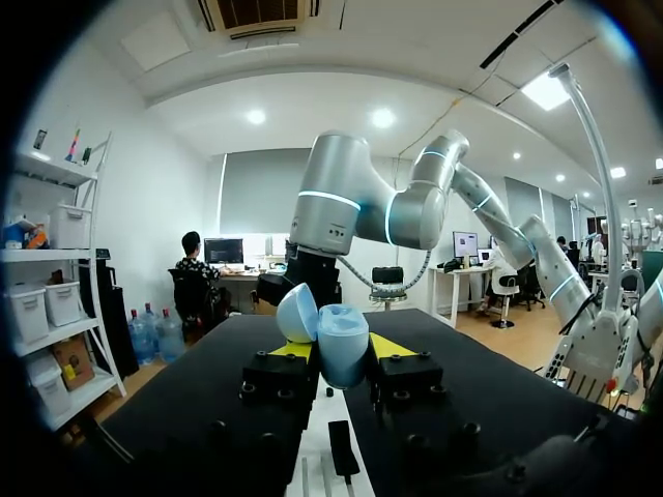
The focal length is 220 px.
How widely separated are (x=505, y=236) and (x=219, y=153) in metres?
3.516

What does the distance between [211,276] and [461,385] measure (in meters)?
2.157

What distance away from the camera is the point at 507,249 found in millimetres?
545

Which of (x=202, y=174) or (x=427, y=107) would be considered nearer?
(x=427, y=107)

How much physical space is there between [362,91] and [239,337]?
214.3 cm

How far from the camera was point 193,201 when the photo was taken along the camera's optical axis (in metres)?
2.457

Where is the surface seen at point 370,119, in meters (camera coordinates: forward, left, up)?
(2.169, -0.327, 1.537)

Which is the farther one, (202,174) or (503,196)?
(503,196)

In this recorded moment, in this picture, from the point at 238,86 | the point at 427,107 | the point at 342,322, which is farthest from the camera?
the point at 427,107

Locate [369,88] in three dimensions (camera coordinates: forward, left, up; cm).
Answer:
(159.9, -25.5, 152.9)

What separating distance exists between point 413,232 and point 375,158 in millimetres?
3084

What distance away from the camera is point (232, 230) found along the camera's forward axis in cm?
279.2

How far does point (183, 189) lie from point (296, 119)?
5.528 ft

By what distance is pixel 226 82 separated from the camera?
1.263 meters

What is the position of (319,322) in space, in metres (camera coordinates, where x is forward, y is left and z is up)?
(0.108, 0.012, -0.036)

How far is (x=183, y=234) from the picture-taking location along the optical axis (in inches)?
89.23

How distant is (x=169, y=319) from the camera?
1390mm

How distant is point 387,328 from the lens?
577 mm

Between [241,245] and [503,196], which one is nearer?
[241,245]

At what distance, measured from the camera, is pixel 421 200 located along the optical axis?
12.44 inches

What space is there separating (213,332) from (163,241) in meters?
2.152

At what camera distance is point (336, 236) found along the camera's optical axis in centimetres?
29.9

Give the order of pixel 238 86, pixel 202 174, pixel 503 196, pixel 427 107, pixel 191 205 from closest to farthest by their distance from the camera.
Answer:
pixel 238 86 → pixel 427 107 → pixel 191 205 → pixel 202 174 → pixel 503 196
